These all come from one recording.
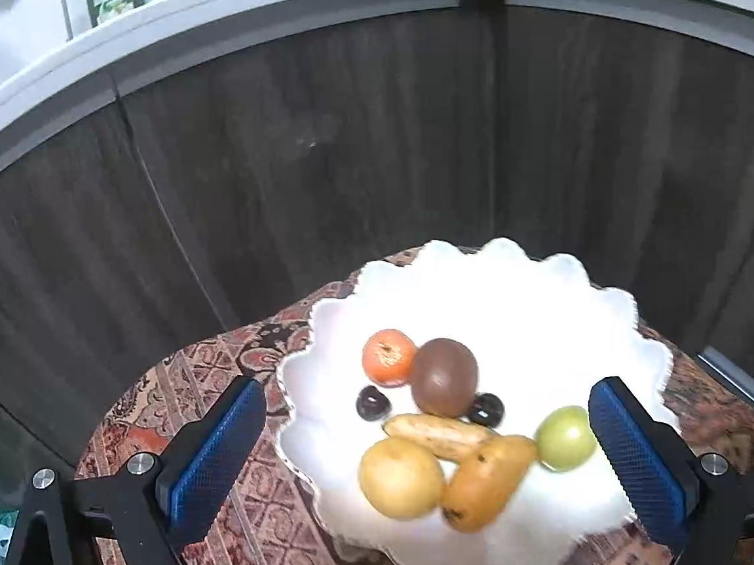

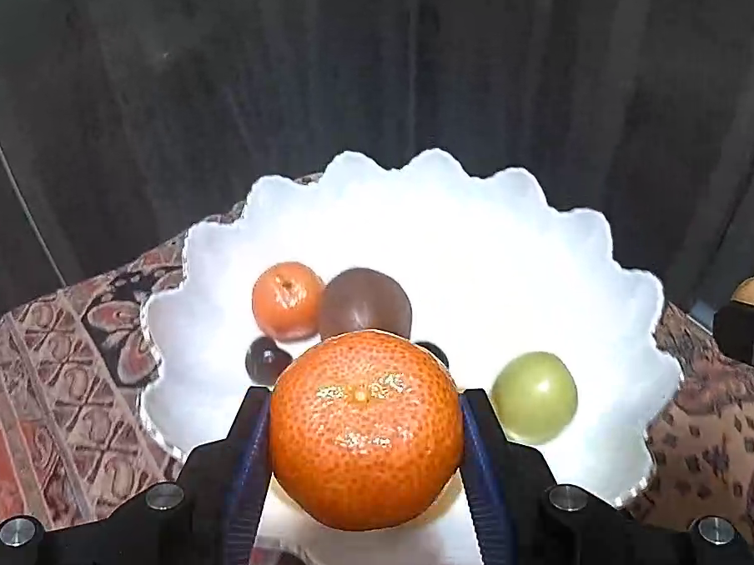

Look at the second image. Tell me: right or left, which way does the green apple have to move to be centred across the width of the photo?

Left

